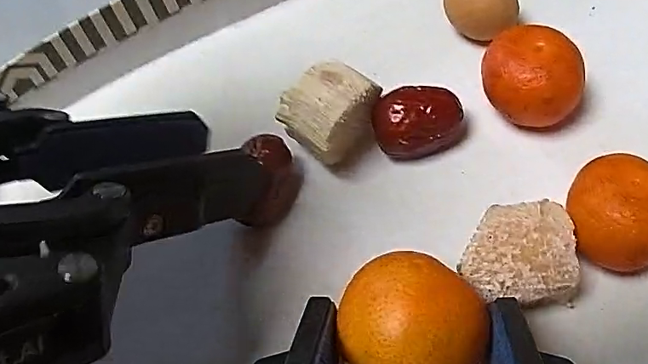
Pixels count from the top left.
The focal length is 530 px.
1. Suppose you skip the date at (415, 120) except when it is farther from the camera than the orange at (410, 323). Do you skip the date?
no
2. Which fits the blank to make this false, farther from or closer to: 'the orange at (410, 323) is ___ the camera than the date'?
farther from
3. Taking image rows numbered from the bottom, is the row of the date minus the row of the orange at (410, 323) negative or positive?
positive
